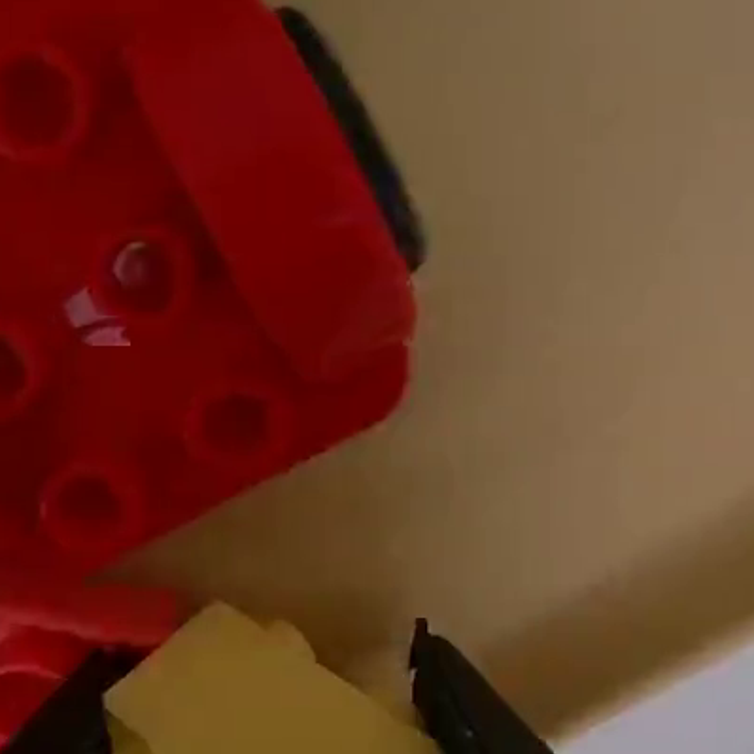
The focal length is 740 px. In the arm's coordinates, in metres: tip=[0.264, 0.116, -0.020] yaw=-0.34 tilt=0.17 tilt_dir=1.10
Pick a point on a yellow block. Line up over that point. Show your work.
Yellow block: at (280, 736)
Spot straight below the gripper: (271, 681)
Gap right in the picture ≈ 0.001 m
Gap up in the picture ≈ 0.009 m (measured in the arm's xy plane; from this camera angle, the point appears below the landing spot)
Picture right, in the arm's axes = (cos(yaw), sin(yaw)) = (cos(-0.34), sin(-0.34)) = (0.943, -0.333)
Picture up, in the arm's axes = (-sin(yaw), cos(yaw)) = (0.333, 0.943)
Move = gap right · picture right + gap up · picture up = 0.001 · (0.943, -0.333) + 0.009 · (0.333, 0.943) = (0.004, 0.008) m
New position = tip + move = (0.264, 0.116) + (0.004, 0.008) = (0.268, 0.124) m
Distance to move = √(0.004² + 0.008²) = 0.009 m
Lined up to begin with (within 0.02 m)? 0.009 < 0.02, so yes
